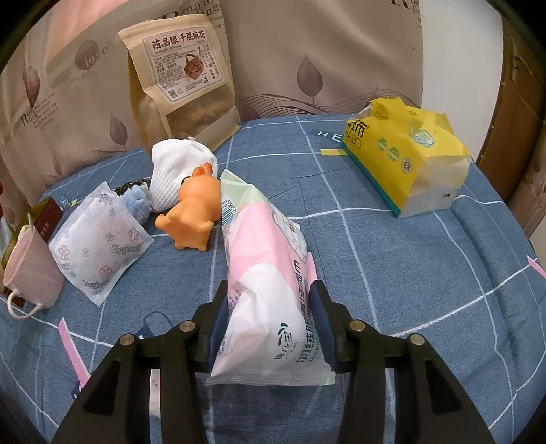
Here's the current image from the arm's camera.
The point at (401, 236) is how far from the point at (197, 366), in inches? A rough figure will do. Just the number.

8

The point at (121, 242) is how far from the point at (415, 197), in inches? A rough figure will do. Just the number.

12

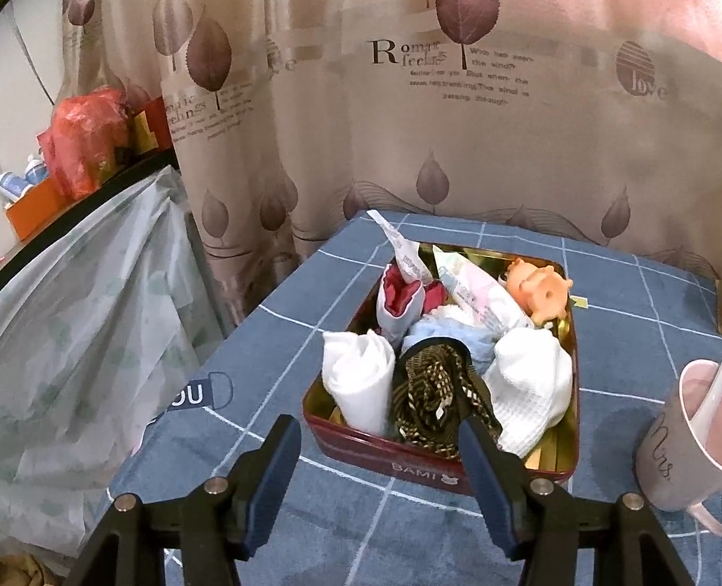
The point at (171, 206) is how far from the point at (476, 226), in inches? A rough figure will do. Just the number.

23

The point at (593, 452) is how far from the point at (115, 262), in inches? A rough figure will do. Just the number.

30

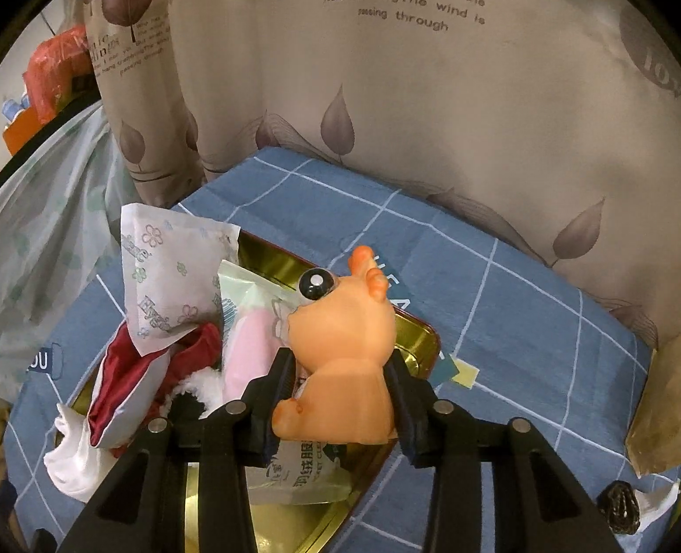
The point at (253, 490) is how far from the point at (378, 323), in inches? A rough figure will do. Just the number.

4

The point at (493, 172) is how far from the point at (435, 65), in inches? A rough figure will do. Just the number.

4

